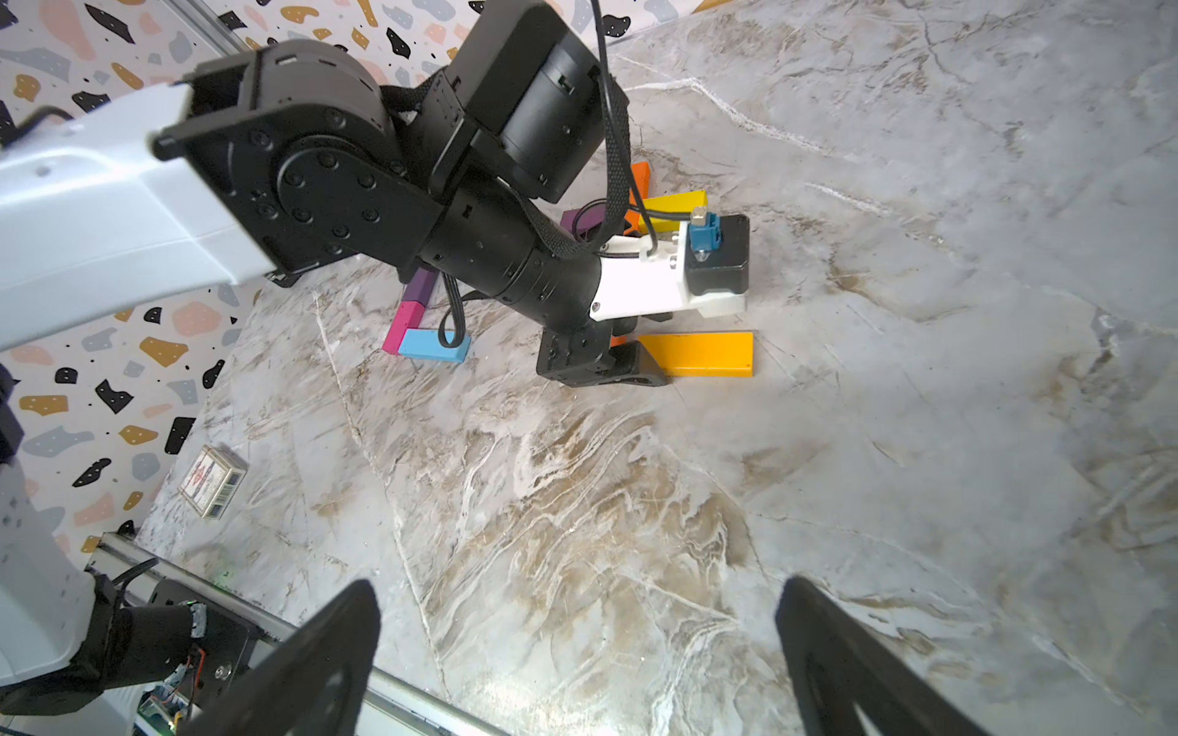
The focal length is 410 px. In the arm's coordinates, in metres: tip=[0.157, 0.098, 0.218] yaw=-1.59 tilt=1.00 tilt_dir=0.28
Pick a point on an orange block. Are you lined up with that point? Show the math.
Orange block: at (700, 353)
Going straight down, the gripper lands at: (717, 598)
Error right in the image ~ 0.011 m (as if seen from straight overhead; perspective puts the point's pixel left of the landing spot)
Error up in the image ~ 0.155 m
Image right, in the arm's axes = (cos(yaw), sin(yaw)) = (cos(-1.59), sin(-1.59)) = (-0.019, -1.000)
Image up, in the arm's axes = (-sin(yaw), cos(yaw)) = (1.000, -0.019)
Move = error right * image right + error up * image up = 0.011 * (-0.019, -1.000) + 0.155 * (1.000, -0.019) = (0.155, -0.014) m
New position = tip + move = (0.157, 0.098) + (0.155, -0.014) = (0.312, 0.084) m
Length of the move = sqrt(0.155**2 + (-0.014)**2) = 0.156 m
Lined up (within 0.02 m)? 0.156 >= 0.02, so no
